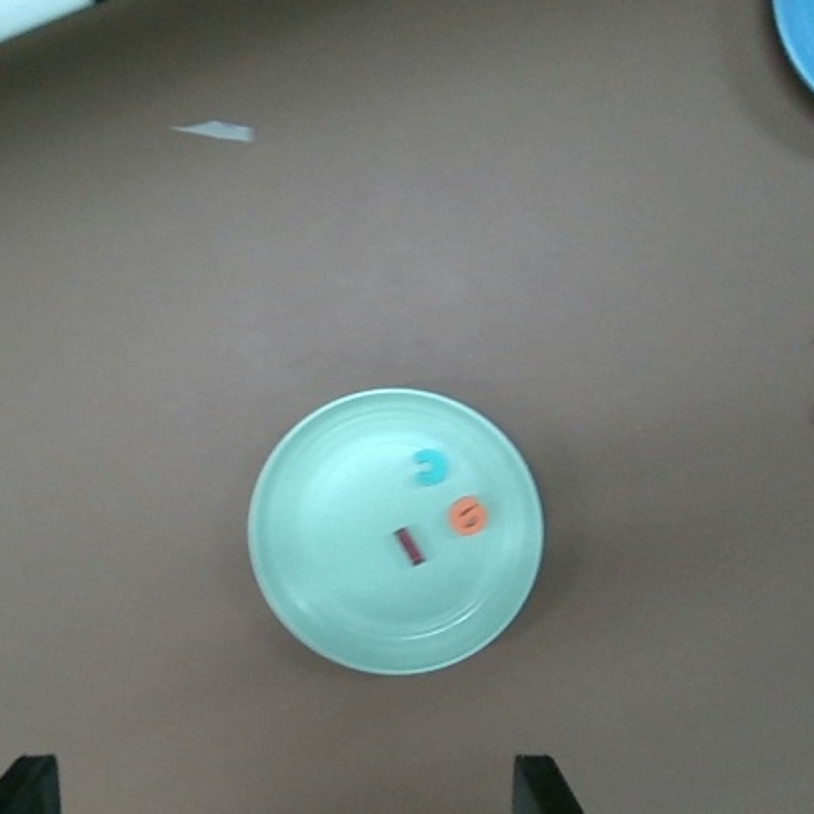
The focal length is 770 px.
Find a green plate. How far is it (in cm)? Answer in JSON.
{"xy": [382, 600], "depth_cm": 54.8}
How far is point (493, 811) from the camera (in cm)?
56.9
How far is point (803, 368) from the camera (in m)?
0.510
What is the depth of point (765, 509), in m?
0.524
